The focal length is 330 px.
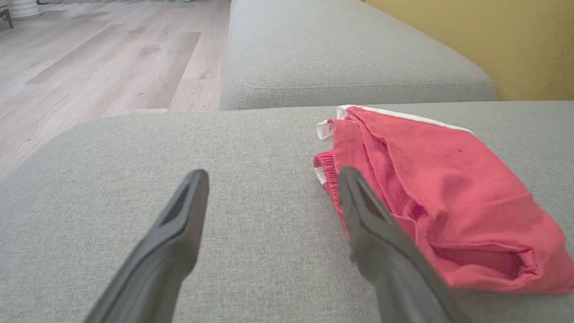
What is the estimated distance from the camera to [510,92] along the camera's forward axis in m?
0.70

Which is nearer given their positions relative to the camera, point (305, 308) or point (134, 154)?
point (305, 308)

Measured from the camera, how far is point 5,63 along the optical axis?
66.22 inches

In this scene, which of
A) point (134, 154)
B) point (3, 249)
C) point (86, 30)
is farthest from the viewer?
point (86, 30)

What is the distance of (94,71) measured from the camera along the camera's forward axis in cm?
158.9

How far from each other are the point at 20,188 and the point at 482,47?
897 mm

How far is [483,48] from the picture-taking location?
75.9 centimetres

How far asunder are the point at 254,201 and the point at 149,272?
0.22m

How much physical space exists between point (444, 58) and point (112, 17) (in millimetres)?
2846

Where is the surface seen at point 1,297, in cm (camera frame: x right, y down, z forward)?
(-19.6, 9.4, 21.3)

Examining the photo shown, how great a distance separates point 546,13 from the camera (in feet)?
1.97

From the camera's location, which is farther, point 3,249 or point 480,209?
point 3,249

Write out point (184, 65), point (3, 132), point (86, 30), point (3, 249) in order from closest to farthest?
point (3, 249)
point (3, 132)
point (184, 65)
point (86, 30)

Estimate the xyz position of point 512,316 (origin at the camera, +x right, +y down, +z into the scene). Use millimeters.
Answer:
(139, 96, 207)

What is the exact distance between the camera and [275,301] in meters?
0.21

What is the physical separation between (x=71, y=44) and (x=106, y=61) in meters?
0.49

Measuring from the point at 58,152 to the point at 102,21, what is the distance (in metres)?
2.71

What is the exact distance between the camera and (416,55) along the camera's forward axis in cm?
70.0

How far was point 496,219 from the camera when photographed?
21.1cm

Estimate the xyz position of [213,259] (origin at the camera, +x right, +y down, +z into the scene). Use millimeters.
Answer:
(-52, 70, 236)

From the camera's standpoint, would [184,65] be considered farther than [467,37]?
Yes

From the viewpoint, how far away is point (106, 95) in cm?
135.8

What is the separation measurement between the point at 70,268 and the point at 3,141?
1.16 metres
